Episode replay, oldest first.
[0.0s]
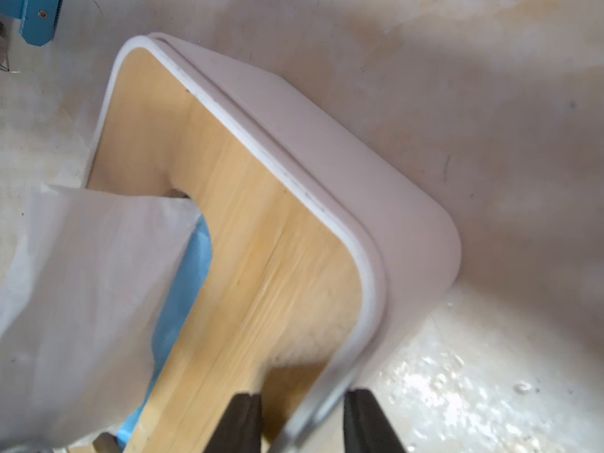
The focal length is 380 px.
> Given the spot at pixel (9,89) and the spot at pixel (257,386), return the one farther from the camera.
the spot at pixel (9,89)
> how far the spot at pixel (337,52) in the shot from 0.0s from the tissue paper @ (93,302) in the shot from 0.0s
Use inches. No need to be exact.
approximately 5 in
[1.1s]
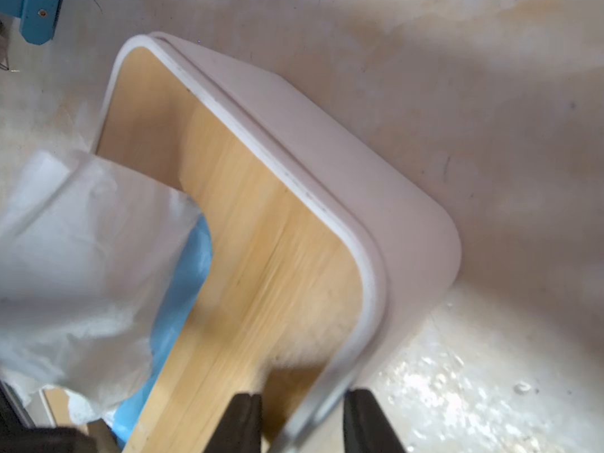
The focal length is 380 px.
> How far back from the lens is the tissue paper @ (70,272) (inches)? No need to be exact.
approximately 4 in
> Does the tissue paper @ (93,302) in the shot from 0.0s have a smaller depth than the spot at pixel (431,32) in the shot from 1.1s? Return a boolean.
true
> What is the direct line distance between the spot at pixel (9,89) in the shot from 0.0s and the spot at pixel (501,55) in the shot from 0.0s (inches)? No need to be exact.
approximately 18 in
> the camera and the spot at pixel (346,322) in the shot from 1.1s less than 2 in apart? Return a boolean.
false
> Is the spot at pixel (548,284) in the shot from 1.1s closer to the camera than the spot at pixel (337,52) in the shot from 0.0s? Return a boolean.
true
